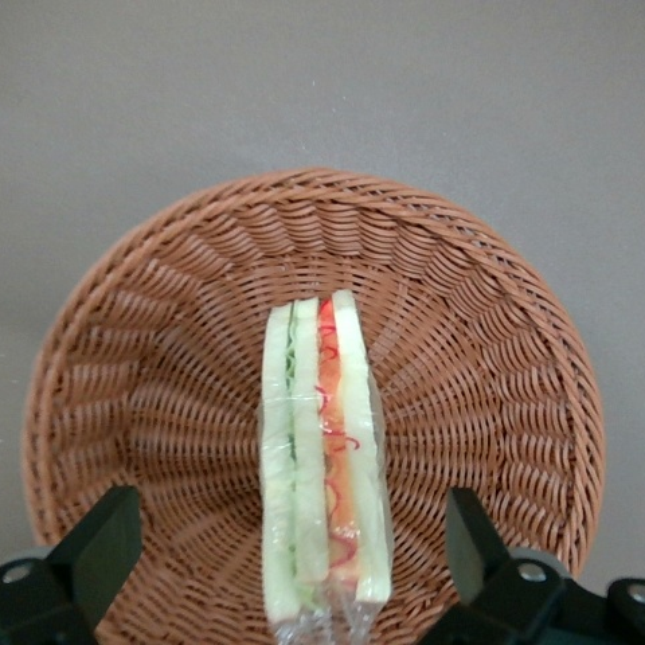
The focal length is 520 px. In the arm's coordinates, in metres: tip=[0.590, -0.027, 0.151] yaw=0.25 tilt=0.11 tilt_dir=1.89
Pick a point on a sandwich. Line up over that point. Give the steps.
Sandwich: pixel (320, 458)
Where the gripper would land: (306, 449)
Gap right in the image ≈ 0.006 m
Gap up in the image ≈ -0.004 m
Image right, in the arm's axes = (cos(yaw), sin(yaw)) = (cos(0.25), sin(0.25)) = (0.969, 0.247)
Image up, in the arm's axes = (-sin(yaw), cos(yaw)) = (-0.247, 0.969)
Move = gap right * image right + gap up * image up = 0.006 * (0.969, 0.247) + (-0.004) * (-0.247, 0.969) = (0.007, -0.002) m
New position = tip + move = (0.590, -0.027) + (0.007, -0.002) = (0.597, -0.029) m
Length of the move = sqrt(0.007^2 + (-0.002)^2) = 0.007 m
Already lined up (within 0.02 m)? 0.007 < 0.02, so yes
